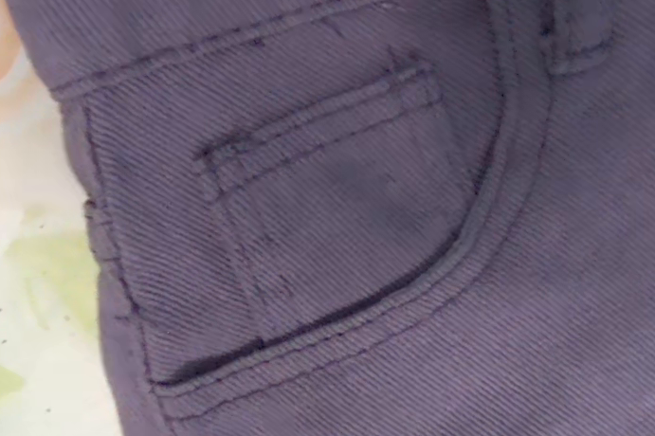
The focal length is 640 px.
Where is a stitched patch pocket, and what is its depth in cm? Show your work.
Pixel: (340, 199)
Edges: (229, 249), (452, 156)
Span in the image = sqrt((452 - 229)^2 + (249 - 156)^2) = 242 px
Actual span ≈ 5.7 cm
Depth = focal length * actual span / span in the image = 640 * 5.7 / 242 = 15.1 cm
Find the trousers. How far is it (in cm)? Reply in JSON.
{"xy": [638, 62], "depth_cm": 15.3}
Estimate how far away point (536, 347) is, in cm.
16.3
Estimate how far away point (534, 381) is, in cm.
16.4
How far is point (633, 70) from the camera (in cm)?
15.4
